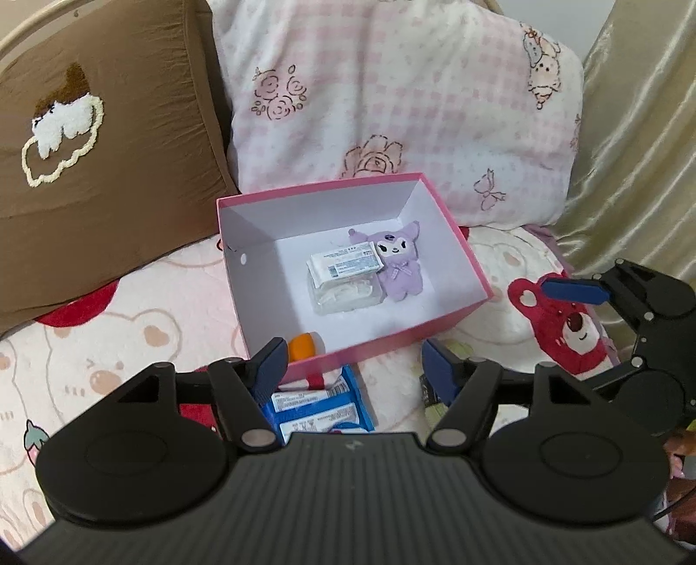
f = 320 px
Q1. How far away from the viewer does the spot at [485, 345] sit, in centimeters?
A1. Depth: 41.6cm.

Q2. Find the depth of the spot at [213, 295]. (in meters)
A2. 0.376m.

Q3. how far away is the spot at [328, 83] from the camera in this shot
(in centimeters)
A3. I'd say 32.4cm.

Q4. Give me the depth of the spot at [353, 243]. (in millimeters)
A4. About 433mm.

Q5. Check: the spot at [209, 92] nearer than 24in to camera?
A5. Yes.

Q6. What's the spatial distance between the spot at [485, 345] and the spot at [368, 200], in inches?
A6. 10.0in or so.

